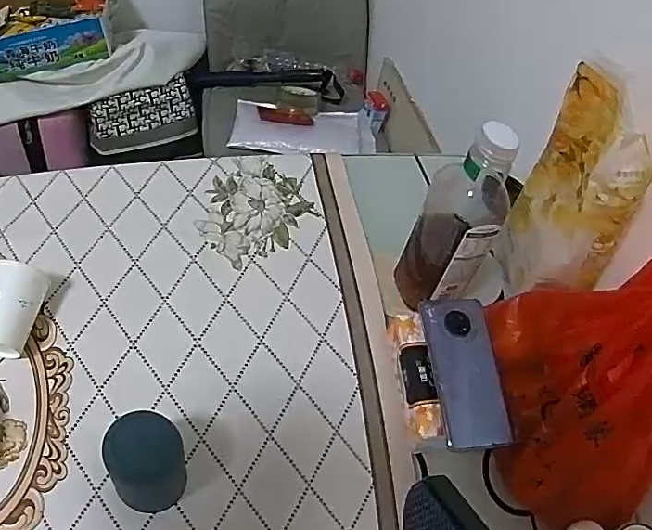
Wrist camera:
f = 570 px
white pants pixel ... no white pants in view
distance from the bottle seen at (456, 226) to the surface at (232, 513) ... 0.34 meters
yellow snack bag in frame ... yes
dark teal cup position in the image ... (143, 460)
